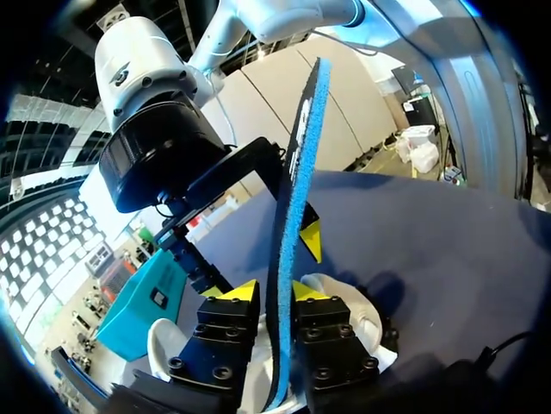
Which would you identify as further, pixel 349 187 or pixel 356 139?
pixel 356 139

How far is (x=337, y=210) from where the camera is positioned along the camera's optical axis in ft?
1.241

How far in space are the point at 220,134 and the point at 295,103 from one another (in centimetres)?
96.3

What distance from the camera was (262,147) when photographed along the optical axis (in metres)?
0.123

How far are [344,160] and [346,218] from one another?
2.201 meters

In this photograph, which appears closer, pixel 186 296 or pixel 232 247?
pixel 186 296

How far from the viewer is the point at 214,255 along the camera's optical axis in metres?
0.605

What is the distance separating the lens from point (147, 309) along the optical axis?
1.035ft

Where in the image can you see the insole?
(291, 198)

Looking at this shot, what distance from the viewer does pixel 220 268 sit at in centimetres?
49.2

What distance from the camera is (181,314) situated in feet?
1.288

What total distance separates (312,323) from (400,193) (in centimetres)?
31.6

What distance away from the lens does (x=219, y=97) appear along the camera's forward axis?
5.717ft

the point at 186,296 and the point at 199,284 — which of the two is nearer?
the point at 199,284

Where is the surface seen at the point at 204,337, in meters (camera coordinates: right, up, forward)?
(-0.030, -0.055, 0.061)

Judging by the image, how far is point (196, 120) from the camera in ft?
0.269

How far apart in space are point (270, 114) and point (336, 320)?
217.2 cm

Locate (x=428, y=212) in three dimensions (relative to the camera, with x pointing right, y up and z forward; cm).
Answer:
(23.5, -0.2, 20.4)
